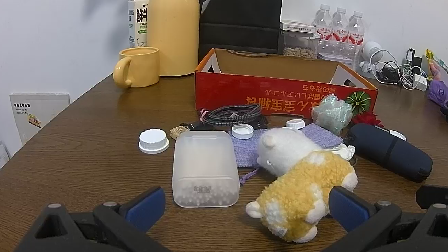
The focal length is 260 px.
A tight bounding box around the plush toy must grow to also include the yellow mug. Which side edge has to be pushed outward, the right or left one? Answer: left
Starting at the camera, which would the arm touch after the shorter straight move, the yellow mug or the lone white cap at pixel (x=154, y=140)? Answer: the lone white cap
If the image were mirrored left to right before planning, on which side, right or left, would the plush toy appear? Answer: left
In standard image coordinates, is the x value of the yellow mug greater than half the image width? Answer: no
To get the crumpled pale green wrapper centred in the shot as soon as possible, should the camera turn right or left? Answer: right
